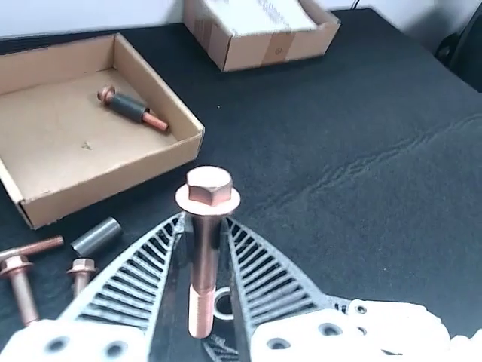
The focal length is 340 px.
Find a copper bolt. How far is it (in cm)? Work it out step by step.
Location: (13, 267)
Edges: (10, 257), (38, 317)
Span in the image = sqrt((38 - 10)^2 + (317 - 257)^2) = 66 px
Actual span: about 4.6 cm
Distance from the camera = focal length * actual span / span in the image = 340 * 4.6 / 66 = 23.7 cm
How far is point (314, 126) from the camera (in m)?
0.42
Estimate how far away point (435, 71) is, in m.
0.60
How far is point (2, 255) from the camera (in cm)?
23.3
